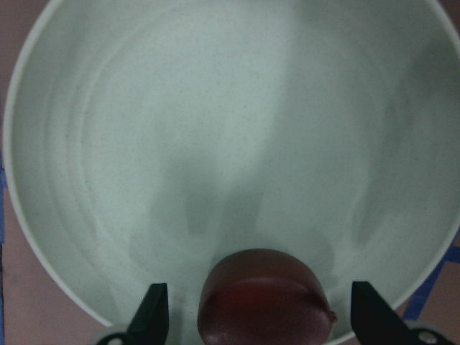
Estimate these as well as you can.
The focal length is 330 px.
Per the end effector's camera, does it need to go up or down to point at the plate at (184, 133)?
up

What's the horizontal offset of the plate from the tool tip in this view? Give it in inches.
1.4 in to the left

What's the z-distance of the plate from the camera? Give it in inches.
6.2 in

